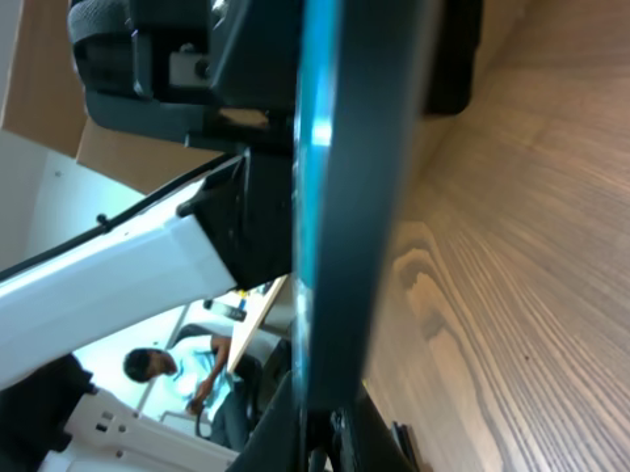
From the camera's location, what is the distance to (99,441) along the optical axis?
1.024 ft

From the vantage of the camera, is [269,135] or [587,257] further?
[587,257]

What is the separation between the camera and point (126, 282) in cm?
23.2

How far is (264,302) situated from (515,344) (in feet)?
6.12

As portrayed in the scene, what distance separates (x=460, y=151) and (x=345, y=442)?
706 mm

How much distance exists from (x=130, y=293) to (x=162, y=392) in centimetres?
293.6

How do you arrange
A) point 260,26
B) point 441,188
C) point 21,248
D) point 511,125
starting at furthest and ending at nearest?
point 21,248 > point 441,188 > point 511,125 > point 260,26

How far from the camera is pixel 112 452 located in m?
0.31

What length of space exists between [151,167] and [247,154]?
687mm

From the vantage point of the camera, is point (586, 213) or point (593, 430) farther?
point (586, 213)

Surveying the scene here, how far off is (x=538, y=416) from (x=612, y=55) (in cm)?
39.9

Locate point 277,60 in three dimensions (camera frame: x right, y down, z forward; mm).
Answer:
(-8, -39, 94)

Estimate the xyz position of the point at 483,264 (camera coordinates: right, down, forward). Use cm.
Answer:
(21.1, 3.5, 52.6)

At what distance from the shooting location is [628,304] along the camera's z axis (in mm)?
333

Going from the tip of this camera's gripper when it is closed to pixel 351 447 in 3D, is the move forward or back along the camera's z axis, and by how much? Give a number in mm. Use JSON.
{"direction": "back", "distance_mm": 34}

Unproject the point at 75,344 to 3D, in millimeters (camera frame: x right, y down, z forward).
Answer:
(-140, 63, 250)

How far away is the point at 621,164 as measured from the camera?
393mm

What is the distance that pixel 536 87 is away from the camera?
0.57 m

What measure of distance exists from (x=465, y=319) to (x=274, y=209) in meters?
0.39

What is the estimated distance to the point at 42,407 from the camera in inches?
11.85

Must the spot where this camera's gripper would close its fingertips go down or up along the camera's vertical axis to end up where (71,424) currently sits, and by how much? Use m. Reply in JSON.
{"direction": "down", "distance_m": 0.101}

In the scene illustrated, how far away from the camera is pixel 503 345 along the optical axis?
0.44m

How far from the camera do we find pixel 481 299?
1.646 ft

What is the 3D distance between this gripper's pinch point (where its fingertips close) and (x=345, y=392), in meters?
0.03

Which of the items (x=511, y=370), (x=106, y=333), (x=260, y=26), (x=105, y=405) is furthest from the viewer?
(x=511, y=370)

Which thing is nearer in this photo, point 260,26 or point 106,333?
point 260,26

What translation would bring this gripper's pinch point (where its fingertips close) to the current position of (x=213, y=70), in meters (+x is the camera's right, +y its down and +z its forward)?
(-0.026, -0.075, 0.008)
